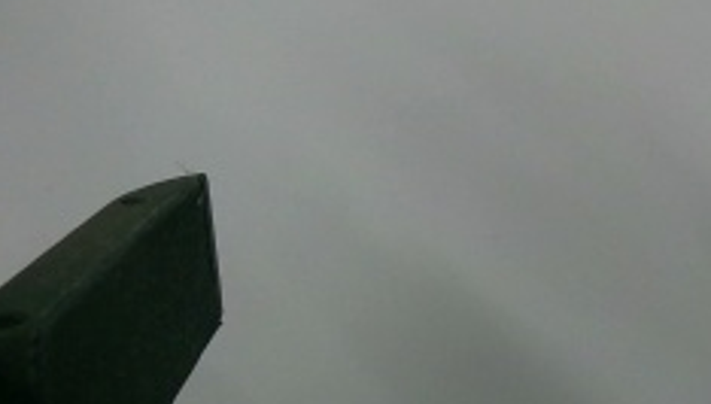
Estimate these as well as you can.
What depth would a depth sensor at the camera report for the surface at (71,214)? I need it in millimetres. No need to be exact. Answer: 144 mm
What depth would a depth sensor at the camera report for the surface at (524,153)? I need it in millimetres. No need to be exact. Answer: 157 mm
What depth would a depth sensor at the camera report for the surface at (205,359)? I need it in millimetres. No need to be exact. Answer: 133 mm
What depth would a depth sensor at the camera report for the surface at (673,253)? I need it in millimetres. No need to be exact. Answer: 149 mm
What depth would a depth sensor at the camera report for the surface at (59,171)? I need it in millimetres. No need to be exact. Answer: 148 mm
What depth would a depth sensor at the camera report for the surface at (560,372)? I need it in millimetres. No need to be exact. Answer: 136 mm
